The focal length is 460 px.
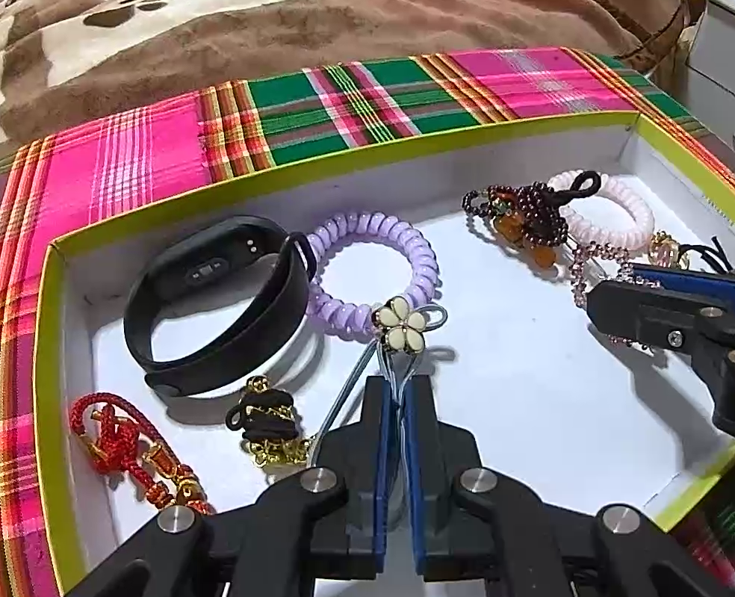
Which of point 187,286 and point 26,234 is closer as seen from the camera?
point 187,286

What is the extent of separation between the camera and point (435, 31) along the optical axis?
0.452m

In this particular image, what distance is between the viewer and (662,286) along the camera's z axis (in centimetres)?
13.6

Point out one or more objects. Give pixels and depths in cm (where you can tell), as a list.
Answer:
- grey flower hair tie [400, 326]
- purple coil tie [365, 270]
- yellow-green tray [49, 345]: 11.3 cm
- black band [216, 300]
- red knot charm [130, 453]: 11.1 cm

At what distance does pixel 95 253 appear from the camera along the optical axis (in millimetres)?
140

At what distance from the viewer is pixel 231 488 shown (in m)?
0.119

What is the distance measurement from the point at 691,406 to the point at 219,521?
156mm

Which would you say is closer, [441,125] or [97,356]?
[97,356]

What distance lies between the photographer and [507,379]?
0.142 meters

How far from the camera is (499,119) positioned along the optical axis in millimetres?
240

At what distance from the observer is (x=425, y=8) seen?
0.514 meters

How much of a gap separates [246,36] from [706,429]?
0.526m

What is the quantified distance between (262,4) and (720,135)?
0.797m

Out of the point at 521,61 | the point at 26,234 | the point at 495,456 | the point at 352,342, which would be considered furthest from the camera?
the point at 521,61

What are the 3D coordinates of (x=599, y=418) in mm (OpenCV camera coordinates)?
(75, 40, 133)

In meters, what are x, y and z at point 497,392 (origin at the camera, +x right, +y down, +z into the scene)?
(0.041, 0.030, 0.139)

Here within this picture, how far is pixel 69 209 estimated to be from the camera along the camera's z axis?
18.6 centimetres

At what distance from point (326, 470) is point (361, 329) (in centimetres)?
6.9
